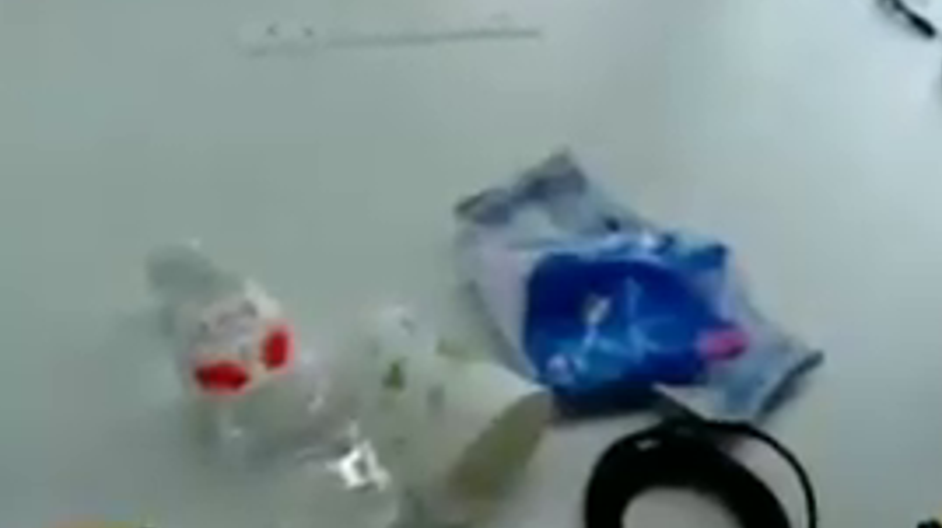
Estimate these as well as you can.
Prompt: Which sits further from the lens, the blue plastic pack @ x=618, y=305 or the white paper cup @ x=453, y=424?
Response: The farther one is the blue plastic pack.

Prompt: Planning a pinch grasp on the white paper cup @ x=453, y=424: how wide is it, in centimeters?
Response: About 8.1 centimetres.

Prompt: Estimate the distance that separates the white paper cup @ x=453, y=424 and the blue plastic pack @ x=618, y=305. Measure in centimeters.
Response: About 14.4 centimetres, straight-line.

